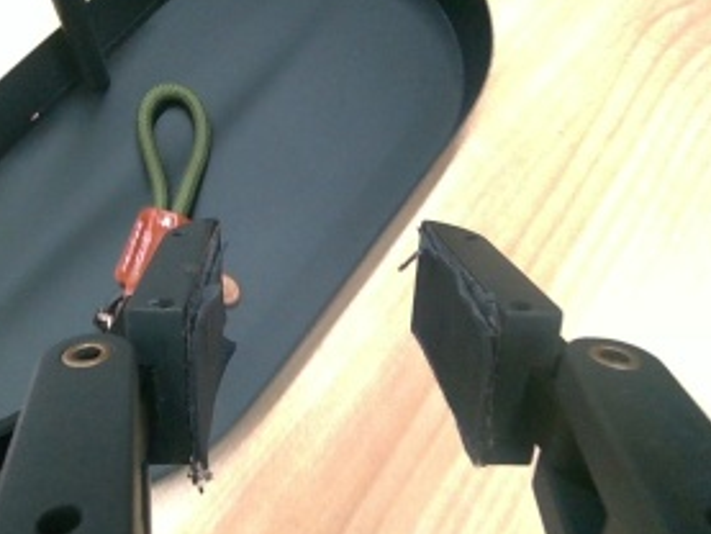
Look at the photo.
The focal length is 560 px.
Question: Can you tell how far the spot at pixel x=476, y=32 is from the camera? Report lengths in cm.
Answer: 27.2 centimeters.

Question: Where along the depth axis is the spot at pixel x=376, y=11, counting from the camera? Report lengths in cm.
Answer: 28.0 centimeters.

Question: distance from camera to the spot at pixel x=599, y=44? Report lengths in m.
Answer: 0.299 meters.

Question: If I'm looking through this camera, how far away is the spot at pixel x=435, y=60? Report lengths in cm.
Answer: 27.9 centimeters.

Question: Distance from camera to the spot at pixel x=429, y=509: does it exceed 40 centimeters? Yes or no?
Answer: No.

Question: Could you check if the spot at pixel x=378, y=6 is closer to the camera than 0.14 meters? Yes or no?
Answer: No.

